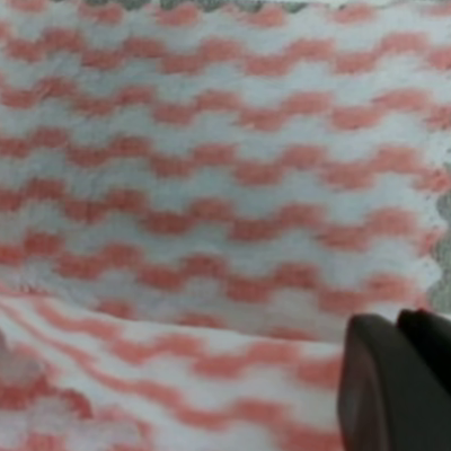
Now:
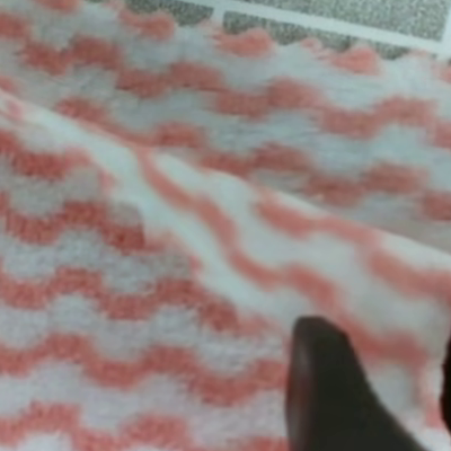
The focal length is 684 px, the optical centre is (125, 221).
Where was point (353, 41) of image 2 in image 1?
[263, 3]
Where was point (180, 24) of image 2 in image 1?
[127, 9]
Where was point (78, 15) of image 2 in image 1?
[46, 12]
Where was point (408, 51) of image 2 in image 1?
[307, 4]
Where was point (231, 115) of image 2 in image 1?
[174, 73]
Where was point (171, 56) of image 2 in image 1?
[123, 35]
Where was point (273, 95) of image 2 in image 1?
[205, 53]
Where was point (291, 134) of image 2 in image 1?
[223, 81]
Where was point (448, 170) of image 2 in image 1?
[349, 91]
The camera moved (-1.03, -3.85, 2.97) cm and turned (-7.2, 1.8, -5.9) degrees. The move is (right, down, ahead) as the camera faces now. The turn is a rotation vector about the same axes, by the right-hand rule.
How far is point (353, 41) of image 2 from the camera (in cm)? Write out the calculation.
In image 1: (263, 3)
Lens distortion: small
With the camera's turn undone = (263, 3) rotated by (7.2, -1.8, 5.9) degrees = (274, -79)
Shift in y = -79 - 41 = -120 px
Pixels from centre = -79 - 221 = -300 px
Depth = (focal length * move down - pixels from centre * move ahead) / shift = (684 * (-3.85) - (-300) * 2.97) / (-120) = (-2633.4 - (-891)) / (-120) = -1742.4 / (-120) = 14.5 cm
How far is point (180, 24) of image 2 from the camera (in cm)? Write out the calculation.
In image 1: (127, 9)
Lens distortion: small
With the camera's turn undone = (127, 9) rotated by (7.2, -1.8, 5.9) degrees = (133, -89)
Shift in y = -89 - 24 = -113 px
Pixels from centre = -89 - 221 = -310 px
Depth = (focal length * move down - pixels from centre * move ahead) / shift = (684 * (-3.85) - (-310) * 2.97) / (-113) = (-2633.4 - (-920.7)) / (-113) = -1712.7 / (-113) = 15.2 cm
